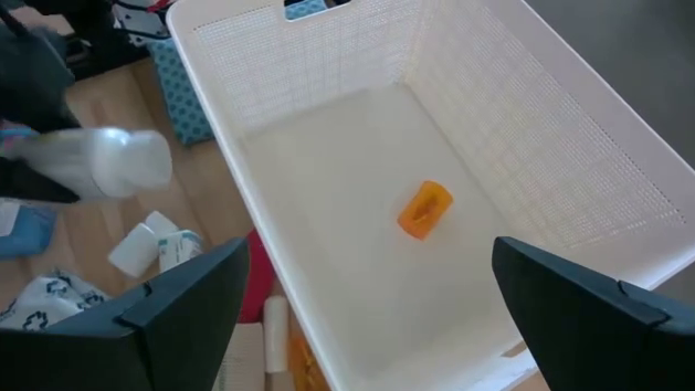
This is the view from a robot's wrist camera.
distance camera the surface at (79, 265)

41.7 centimeters from the camera.

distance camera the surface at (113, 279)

41.3 centimeters from the camera.

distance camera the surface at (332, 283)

42.0 centimeters from the camera.

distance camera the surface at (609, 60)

184.5 centimeters from the camera.

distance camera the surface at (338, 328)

40.1 centimeters from the camera.

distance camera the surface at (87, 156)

28.0 centimeters from the camera.

